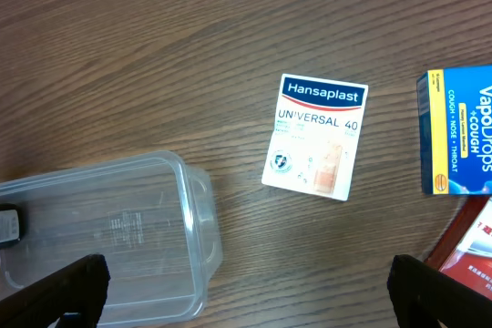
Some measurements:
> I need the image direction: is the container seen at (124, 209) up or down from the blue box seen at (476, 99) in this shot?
down
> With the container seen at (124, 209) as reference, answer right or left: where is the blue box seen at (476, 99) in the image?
right
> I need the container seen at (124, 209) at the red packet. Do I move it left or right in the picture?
right
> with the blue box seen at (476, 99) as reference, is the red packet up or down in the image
down
